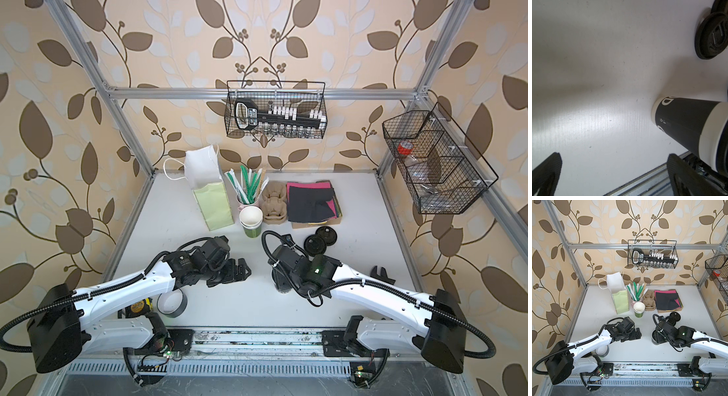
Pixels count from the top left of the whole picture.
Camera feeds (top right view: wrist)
(1) Do I correct left or right to get aligned with the coffee cup at x=687, y=121?
Solution: right
(2) What is the remaining forward travel for the fingers to reach the coffee cup at x=687, y=121 in inches?
Solution: around 2.4 inches
